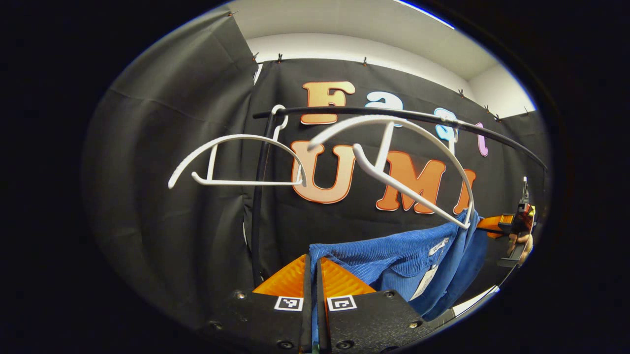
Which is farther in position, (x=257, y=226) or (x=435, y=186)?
(x=435, y=186)

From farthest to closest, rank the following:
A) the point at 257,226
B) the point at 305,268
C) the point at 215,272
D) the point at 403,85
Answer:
the point at 403,85, the point at 215,272, the point at 257,226, the point at 305,268

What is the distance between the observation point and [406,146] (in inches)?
25.26

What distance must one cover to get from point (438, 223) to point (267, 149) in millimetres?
885

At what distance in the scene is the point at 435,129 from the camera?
0.591 meters

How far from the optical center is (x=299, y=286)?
0.259ft

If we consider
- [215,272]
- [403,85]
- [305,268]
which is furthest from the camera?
[403,85]

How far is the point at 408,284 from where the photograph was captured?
0.403ft

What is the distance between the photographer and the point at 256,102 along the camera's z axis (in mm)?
778

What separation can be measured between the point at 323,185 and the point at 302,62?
2.950 feet

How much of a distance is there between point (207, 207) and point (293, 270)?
0.628 meters

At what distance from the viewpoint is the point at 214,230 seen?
0.587m

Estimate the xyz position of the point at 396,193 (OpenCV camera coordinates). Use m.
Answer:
(0.393, 0.074, 0.666)

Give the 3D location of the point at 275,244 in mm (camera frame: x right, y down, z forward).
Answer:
(-217, 424, 817)

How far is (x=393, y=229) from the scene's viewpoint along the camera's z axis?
0.668 meters

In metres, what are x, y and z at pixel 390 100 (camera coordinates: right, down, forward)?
(0.405, -0.476, 0.663)

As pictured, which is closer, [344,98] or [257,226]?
[257,226]

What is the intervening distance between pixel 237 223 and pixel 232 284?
43.7cm

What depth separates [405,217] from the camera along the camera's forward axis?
2.139 feet

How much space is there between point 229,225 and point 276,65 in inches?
45.27

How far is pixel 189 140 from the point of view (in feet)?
1.355

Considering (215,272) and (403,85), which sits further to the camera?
(403,85)

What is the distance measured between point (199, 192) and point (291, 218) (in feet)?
1.566
